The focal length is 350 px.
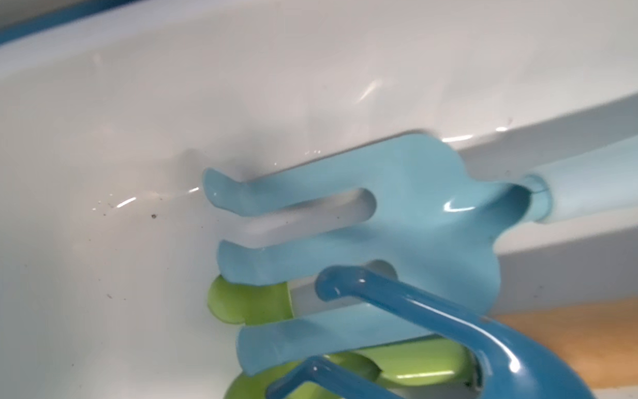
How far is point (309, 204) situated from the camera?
0.125 metres

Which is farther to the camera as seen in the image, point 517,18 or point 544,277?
point 544,277

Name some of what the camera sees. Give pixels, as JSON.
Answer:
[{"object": "storage box", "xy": [24, 127]}]

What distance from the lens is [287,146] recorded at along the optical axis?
0.376 ft

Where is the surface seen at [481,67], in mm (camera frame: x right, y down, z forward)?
(42, -33, 106)

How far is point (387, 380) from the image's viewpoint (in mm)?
122

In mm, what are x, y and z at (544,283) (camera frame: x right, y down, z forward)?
(67, 25, 123)

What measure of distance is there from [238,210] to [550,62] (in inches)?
3.89

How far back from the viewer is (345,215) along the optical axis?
0.124 m

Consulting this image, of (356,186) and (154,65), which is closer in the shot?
(154,65)

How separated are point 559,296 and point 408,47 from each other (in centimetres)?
8.6

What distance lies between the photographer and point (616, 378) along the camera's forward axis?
0.387ft

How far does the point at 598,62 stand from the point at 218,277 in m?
0.130

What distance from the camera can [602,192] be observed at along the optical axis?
0.117m

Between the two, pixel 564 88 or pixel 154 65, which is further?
pixel 564 88

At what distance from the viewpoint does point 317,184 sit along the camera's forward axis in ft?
0.398

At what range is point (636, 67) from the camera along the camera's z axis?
120mm

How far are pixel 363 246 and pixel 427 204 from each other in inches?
0.95
